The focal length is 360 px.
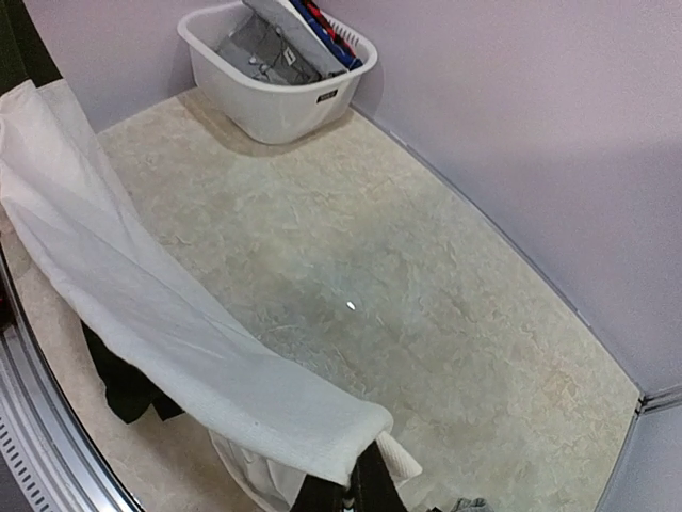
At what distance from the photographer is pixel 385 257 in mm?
556

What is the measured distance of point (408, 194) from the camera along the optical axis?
63.1 cm

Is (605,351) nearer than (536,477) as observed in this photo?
No

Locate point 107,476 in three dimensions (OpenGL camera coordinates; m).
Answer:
(-0.282, -0.265, -0.316)

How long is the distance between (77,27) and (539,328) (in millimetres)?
939

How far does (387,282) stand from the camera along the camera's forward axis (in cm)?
53.5

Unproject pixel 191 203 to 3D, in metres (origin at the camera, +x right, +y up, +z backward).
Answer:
(-0.234, 0.080, -0.526)

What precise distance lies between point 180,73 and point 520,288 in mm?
801

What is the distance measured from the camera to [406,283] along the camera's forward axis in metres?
0.54

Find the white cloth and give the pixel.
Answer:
(160, 320)

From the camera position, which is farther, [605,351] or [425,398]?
[605,351]

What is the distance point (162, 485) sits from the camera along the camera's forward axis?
0.33 metres

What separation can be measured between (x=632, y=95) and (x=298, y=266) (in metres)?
0.54

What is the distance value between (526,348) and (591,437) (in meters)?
0.22

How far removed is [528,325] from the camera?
0.55 metres

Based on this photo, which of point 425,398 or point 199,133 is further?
point 199,133

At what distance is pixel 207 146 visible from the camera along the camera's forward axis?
1.927 ft

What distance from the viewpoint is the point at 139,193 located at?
513 millimetres
